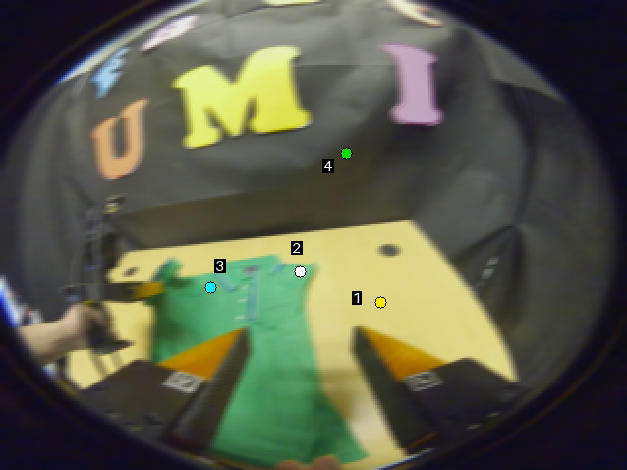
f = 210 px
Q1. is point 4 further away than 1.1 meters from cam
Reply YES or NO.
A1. NO

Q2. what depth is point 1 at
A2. Roughly 0.392 meters

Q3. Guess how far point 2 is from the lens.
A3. Roughly 0.484 meters

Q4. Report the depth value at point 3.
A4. Roughly 0.452 meters

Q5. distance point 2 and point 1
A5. Roughly 0.199 meters

